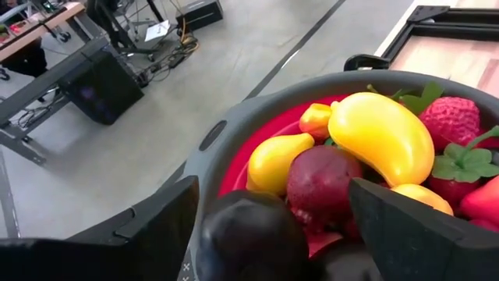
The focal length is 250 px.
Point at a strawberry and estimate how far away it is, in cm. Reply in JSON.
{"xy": [451, 121], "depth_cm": 14.1}
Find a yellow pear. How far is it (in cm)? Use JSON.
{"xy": [272, 159], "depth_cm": 18.2}
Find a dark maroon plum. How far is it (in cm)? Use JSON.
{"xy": [251, 233], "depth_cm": 11.0}
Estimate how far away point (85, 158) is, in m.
2.16
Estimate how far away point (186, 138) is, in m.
1.89
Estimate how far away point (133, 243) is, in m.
0.06
